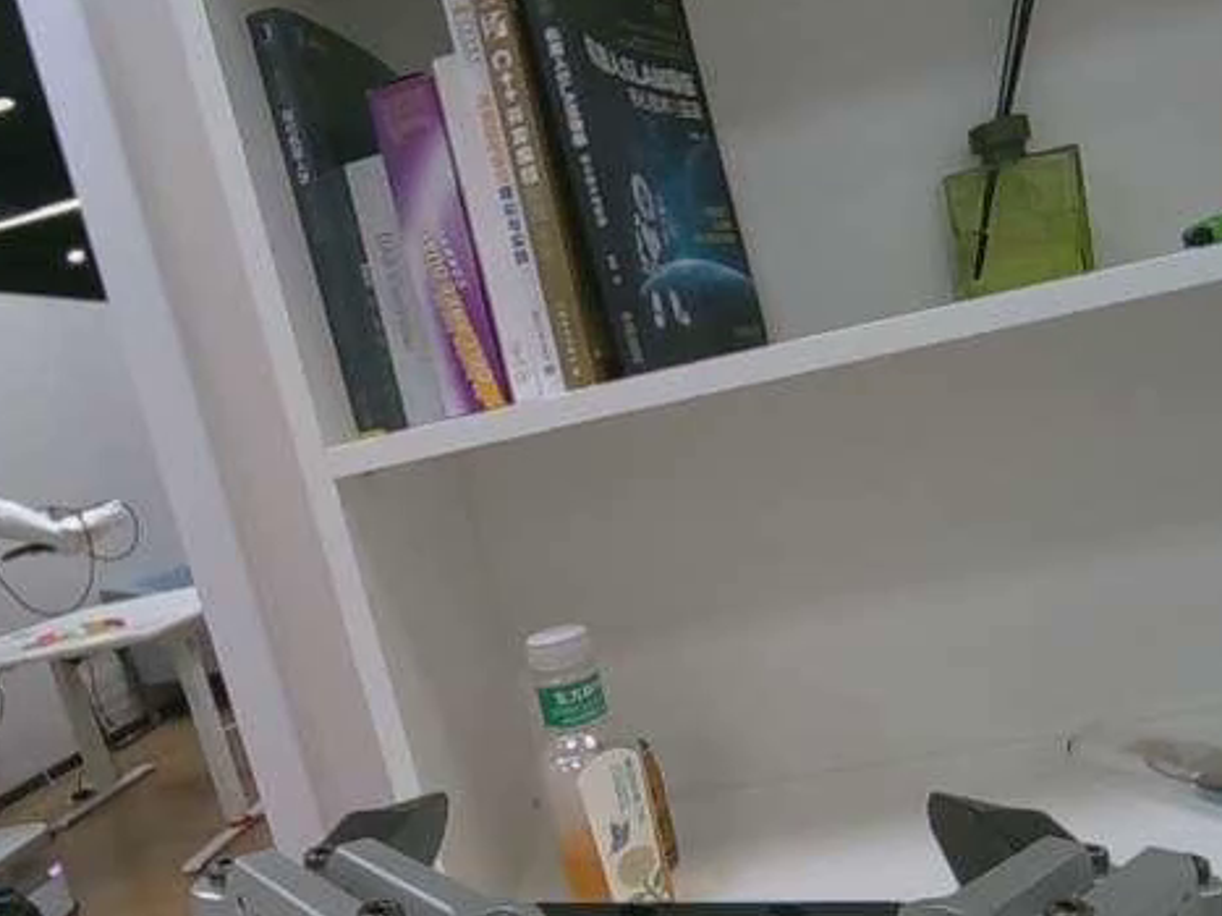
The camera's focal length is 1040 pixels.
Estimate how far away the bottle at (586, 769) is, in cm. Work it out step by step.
Actual size ≈ 5.8 cm
Edge pixels: (544, 780), (638, 756)
Apparent size = √((638 − 544)² + (780 − 756)²) = 97 px
Distance from the camera = focal length × actual size / apparent size = 1040 × 5.8 / 97 = 62.2 cm
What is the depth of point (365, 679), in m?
0.60
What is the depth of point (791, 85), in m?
0.72
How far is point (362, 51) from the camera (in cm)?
67.3
